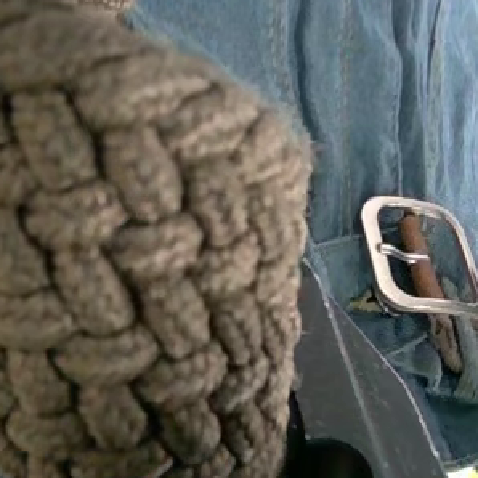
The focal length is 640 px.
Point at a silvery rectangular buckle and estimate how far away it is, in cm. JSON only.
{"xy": [395, 300], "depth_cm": 21.2}
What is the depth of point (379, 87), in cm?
23.1
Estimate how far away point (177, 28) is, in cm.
15.7
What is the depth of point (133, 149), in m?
0.053
